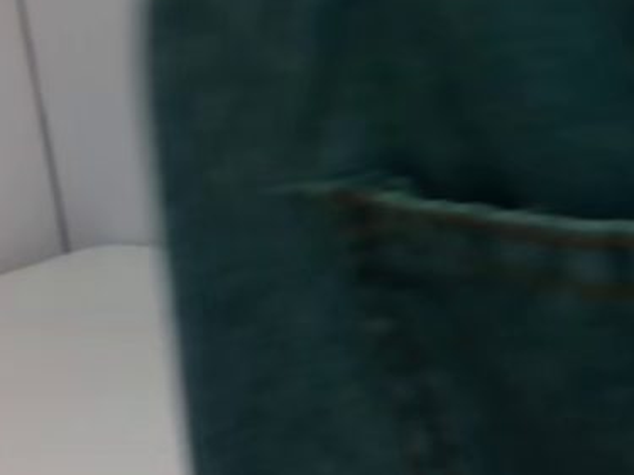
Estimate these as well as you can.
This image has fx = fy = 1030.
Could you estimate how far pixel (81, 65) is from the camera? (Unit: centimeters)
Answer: ~103.1 centimeters.
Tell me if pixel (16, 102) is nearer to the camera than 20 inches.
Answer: No.
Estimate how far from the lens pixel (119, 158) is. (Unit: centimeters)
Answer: ~104.6 centimeters.
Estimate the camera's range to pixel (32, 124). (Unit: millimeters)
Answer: ~1085 millimeters.
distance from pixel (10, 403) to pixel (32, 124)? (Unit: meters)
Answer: ~0.496 meters.
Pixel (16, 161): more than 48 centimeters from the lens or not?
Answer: Yes.
